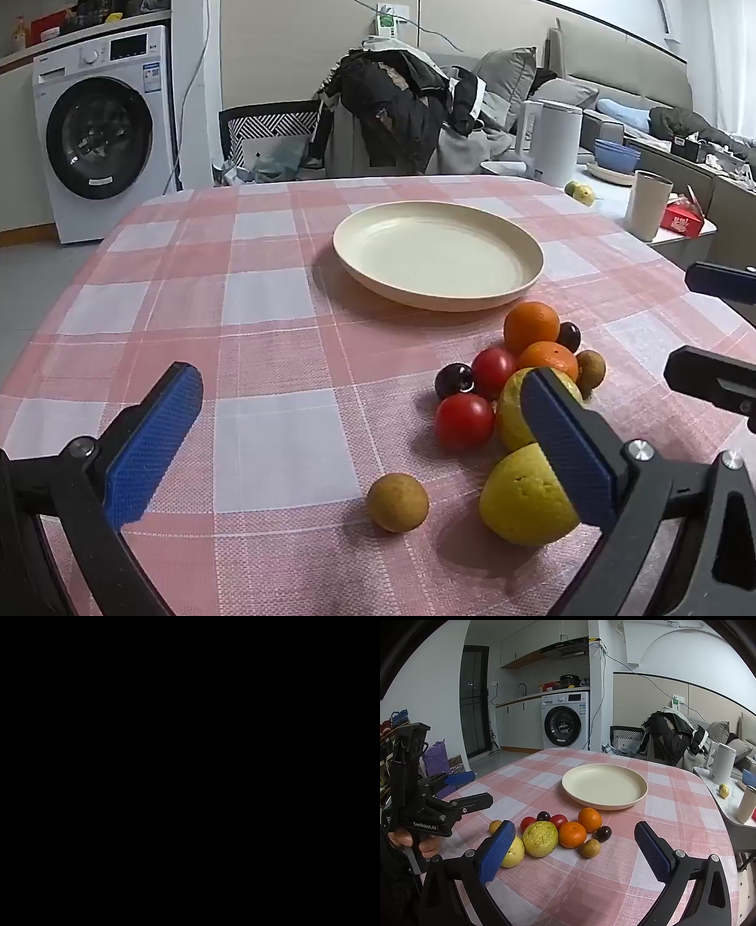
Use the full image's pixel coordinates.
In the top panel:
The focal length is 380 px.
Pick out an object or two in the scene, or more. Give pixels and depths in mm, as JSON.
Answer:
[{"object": "pink checked tablecloth", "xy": [247, 300], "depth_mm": 300}, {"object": "cream plate", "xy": [439, 254], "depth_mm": 368}, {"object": "washing machine", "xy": [101, 132], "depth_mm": 1107}]

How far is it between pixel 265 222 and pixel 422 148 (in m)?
0.924

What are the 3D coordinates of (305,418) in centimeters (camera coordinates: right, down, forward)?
(-4.1, 6.4, 21.1)

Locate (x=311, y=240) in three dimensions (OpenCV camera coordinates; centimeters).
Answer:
(-7.1, -7.1, 39.4)

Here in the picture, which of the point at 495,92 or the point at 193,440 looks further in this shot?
the point at 495,92

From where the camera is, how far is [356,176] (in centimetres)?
124.6

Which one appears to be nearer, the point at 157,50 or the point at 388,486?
the point at 388,486

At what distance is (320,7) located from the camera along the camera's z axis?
4.690 feet

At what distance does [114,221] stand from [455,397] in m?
1.537

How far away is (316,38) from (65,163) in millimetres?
1314

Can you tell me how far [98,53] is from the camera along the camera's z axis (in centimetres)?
85.3

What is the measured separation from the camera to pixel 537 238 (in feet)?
1.389

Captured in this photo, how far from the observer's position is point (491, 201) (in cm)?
52.4

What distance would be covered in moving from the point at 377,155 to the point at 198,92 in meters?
0.714

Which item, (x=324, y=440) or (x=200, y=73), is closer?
(x=324, y=440)

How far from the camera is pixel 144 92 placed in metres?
1.013

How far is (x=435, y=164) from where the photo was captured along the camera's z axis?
1.291 metres

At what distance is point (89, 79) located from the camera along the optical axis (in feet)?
2.911
